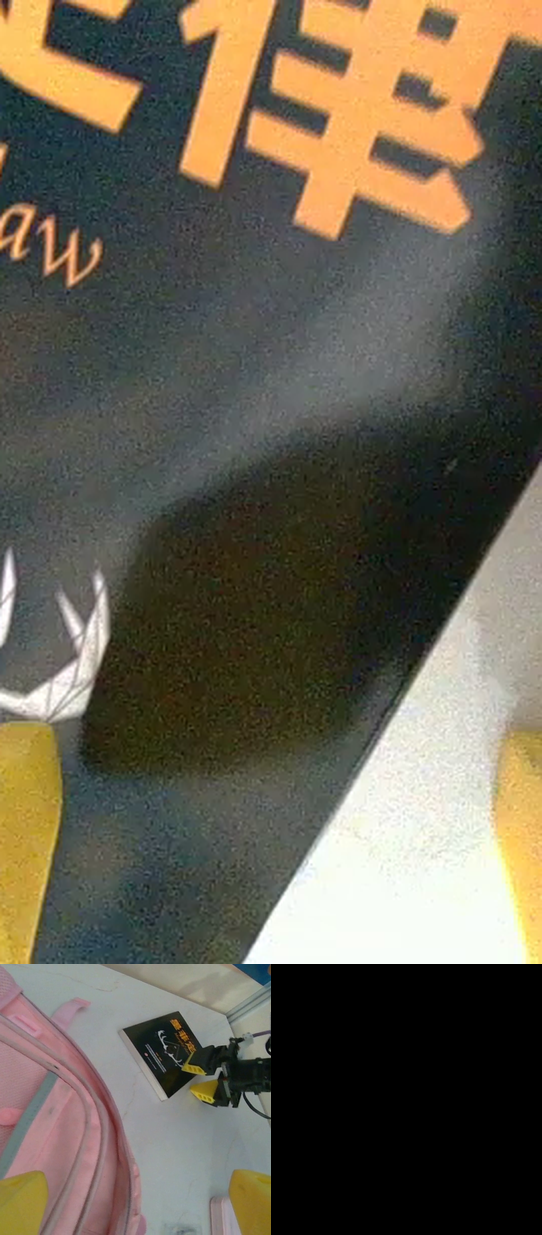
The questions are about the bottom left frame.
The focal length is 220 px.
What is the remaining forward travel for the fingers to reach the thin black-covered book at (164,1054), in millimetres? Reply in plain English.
Roughly 358 mm.
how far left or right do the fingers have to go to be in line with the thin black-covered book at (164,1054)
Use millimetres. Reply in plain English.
It comes to 51 mm to the right.
